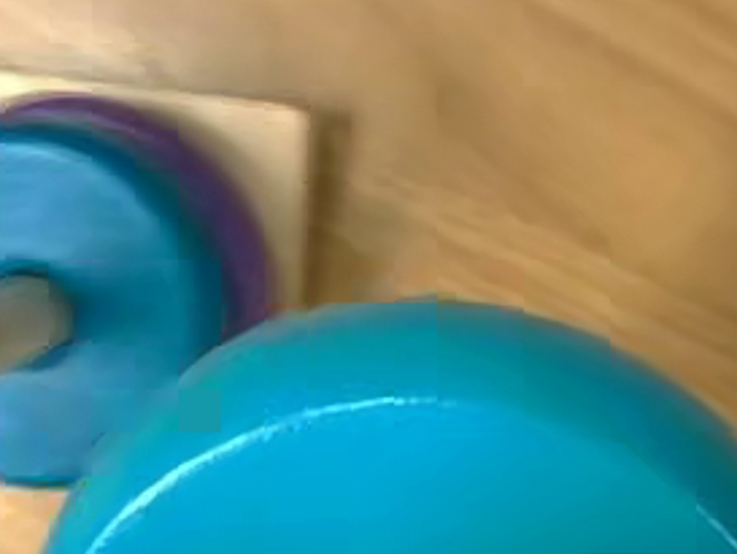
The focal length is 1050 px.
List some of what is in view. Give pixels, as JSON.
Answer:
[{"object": "light blue ring", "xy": [425, 552]}]

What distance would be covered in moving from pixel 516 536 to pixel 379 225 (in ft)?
0.585

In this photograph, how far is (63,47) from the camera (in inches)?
9.53

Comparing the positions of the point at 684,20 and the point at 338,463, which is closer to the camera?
the point at 338,463

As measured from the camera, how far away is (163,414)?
74 millimetres

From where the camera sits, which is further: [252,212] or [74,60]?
[74,60]

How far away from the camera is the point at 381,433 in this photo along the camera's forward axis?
65 millimetres

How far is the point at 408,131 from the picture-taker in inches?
9.40

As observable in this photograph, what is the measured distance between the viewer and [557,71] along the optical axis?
235 mm

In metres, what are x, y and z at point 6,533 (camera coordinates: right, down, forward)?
(-0.089, 0.063, 0.256)

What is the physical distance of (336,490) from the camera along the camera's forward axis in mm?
66

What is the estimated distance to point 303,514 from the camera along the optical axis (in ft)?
0.216

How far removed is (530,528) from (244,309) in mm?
143

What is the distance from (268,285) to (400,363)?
0.152 meters

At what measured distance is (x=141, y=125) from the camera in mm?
204

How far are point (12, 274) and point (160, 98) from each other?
0.056 meters

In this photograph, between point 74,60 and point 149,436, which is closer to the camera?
point 149,436

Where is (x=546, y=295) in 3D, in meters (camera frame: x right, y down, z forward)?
(0.041, 0.005, 0.240)
